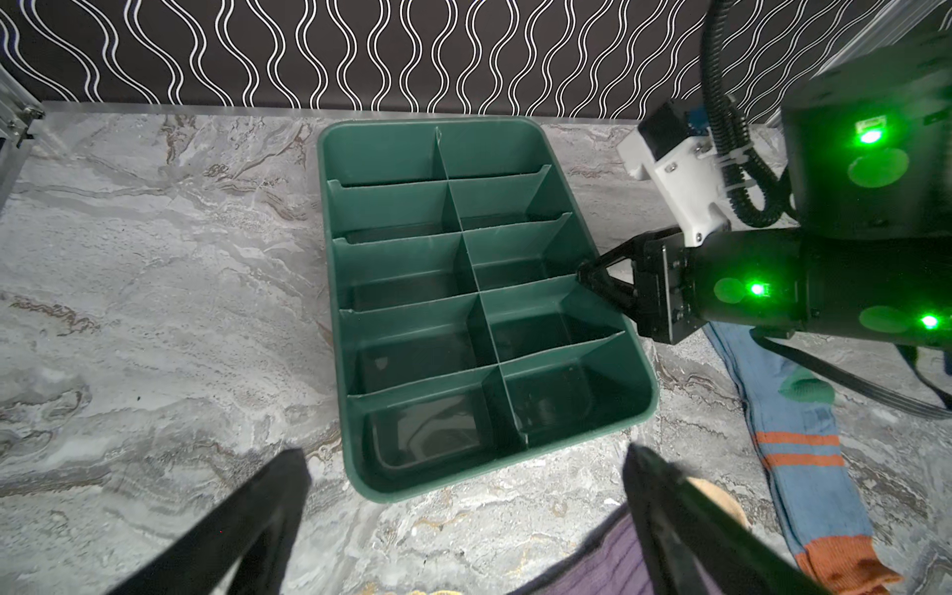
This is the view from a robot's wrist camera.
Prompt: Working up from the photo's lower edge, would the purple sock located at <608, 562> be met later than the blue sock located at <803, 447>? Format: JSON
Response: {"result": "no"}

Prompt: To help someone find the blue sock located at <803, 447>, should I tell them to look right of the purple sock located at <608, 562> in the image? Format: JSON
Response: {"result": "yes"}

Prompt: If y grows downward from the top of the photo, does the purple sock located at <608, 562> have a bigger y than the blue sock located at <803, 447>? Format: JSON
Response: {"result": "yes"}

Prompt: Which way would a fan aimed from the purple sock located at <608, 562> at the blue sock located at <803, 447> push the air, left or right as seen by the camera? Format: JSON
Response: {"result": "right"}

